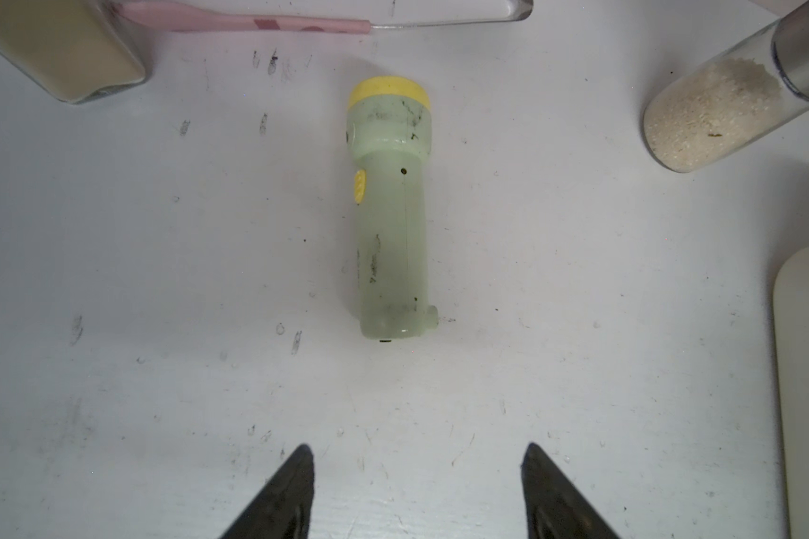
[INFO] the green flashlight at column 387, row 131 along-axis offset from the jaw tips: 10.2 cm
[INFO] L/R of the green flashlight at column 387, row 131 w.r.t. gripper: Left
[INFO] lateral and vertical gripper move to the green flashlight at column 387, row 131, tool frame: Left 1.3 cm and up 7.8 cm
